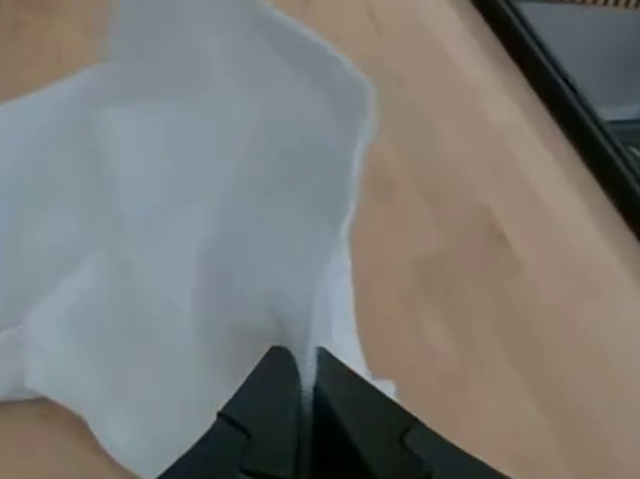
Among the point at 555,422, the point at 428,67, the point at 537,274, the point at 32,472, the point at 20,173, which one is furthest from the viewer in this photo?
the point at 428,67

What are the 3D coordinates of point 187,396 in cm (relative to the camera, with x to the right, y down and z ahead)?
(-5.6, 6.6, 22.9)

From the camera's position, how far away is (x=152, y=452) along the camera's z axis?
0.729ft

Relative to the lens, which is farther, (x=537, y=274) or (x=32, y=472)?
(x=537, y=274)

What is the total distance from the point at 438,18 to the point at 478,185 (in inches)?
6.99

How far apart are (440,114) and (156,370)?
29.1cm

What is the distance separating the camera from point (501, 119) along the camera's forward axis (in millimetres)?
452

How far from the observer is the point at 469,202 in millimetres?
390

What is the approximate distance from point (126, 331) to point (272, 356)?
163 mm

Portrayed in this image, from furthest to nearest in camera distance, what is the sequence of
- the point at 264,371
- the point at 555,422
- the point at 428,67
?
the point at 428,67 > the point at 555,422 > the point at 264,371

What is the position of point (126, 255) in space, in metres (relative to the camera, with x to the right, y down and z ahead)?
(-0.088, 0.007, 0.248)

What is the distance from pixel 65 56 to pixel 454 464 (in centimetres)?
34.7

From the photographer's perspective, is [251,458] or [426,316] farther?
[426,316]

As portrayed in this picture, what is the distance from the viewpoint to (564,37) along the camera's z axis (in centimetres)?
239.8

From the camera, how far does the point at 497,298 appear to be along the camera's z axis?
353 mm

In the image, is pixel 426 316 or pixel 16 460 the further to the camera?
pixel 426 316

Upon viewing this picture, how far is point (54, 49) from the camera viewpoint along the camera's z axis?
13.10 inches

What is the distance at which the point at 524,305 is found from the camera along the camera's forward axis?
1.174 ft

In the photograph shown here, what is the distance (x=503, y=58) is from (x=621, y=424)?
30.4 cm

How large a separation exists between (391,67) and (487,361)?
0.760 feet

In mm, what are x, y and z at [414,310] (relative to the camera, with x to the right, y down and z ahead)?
(52, 41, 325)

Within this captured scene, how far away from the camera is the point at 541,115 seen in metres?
0.473

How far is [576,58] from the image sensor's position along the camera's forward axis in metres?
2.338
